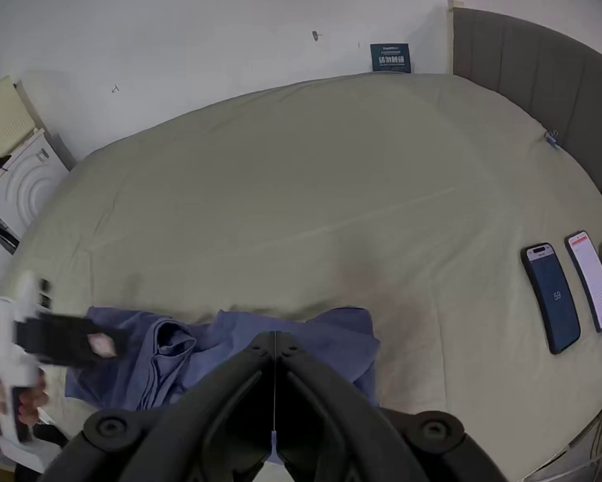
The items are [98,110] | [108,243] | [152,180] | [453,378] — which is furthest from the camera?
[98,110]

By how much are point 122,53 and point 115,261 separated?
3.374 ft

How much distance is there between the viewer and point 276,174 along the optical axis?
40.5cm

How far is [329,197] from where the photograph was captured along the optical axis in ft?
1.141

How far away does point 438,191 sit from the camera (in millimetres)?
318

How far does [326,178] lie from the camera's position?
376 mm

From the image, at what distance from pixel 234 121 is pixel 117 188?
1.323 ft

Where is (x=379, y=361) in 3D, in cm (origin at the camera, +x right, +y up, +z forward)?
(8.0, -12.0, 20.8)

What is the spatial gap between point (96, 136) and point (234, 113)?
99.1 centimetres

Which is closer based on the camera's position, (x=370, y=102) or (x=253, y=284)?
(x=253, y=284)

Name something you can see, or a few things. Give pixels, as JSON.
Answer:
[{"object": "blue shirt", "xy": [246, 341]}]

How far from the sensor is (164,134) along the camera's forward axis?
746 mm

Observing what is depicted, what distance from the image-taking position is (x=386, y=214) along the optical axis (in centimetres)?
31.0

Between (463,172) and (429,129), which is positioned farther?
(429,129)

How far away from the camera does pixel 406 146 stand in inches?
15.61

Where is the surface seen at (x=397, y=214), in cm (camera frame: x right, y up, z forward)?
(13.5, 3.6, 30.8)

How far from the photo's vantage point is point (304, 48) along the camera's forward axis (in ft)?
2.408

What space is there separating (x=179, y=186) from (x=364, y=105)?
0.503 m
